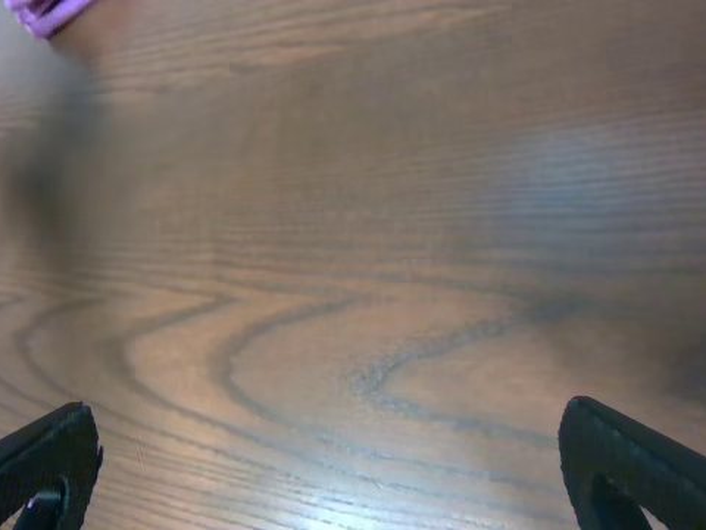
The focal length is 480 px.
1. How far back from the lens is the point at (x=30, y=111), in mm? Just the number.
478
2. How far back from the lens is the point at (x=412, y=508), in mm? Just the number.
222
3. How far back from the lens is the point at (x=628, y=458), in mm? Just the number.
78
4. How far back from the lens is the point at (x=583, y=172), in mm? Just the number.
241
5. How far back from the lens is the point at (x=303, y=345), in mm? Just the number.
270
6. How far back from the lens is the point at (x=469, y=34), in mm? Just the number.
293
